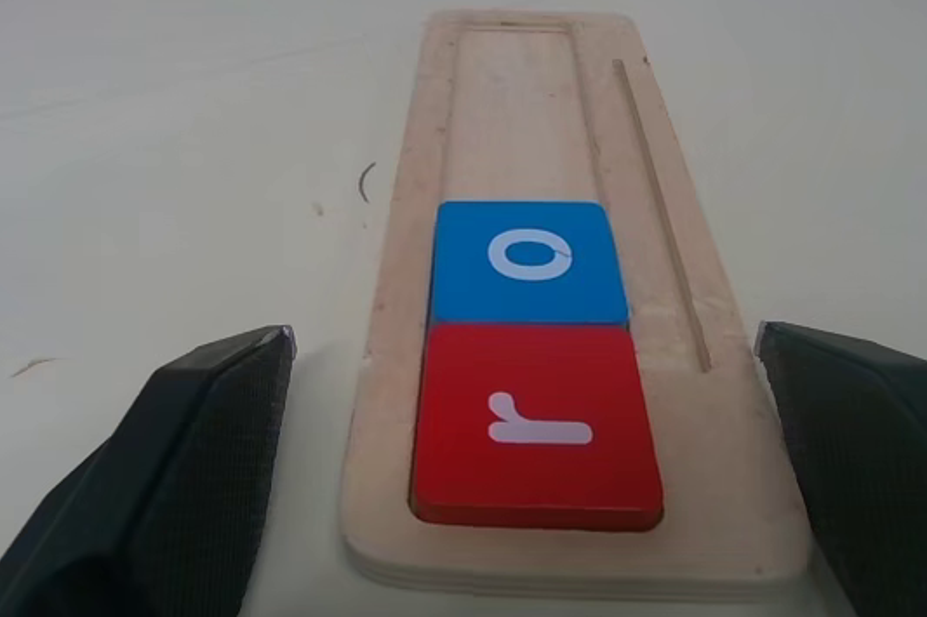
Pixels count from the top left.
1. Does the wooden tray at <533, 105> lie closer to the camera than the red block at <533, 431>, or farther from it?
Farther
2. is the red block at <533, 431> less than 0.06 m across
Yes
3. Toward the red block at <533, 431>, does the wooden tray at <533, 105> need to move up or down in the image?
Down
